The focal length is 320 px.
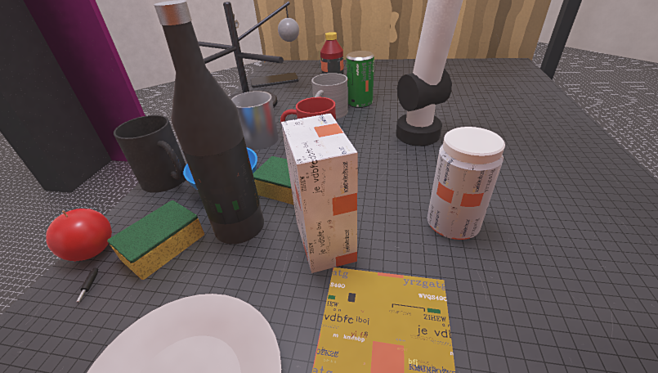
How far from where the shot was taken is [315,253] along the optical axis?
15.42 inches

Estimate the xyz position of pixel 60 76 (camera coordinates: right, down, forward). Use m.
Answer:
(-1.307, -0.536, 1.535)

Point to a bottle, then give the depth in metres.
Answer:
[210,133], 0.354 metres

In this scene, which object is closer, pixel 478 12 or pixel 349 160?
pixel 349 160

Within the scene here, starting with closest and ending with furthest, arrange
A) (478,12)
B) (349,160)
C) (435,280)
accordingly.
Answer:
(349,160) → (435,280) → (478,12)

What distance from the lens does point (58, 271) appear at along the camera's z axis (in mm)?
435

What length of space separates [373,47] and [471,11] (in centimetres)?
31.0

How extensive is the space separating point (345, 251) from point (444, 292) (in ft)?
0.405

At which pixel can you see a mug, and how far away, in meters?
(257, 119), 0.628 meters

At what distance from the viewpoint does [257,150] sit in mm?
665

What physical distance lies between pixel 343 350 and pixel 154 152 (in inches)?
16.86

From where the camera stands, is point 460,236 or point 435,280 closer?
point 435,280

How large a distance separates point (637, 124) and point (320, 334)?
240.8 cm

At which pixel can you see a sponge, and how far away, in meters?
(156,238), 0.420 meters

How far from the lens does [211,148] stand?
36.4 cm

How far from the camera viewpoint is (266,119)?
0.640 metres

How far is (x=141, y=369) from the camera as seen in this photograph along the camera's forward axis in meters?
0.324

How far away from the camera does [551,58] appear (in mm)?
2314

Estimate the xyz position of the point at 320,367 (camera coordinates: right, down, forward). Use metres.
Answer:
(-0.008, 0.175, 0.310)

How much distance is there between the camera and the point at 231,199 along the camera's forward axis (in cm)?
41.3
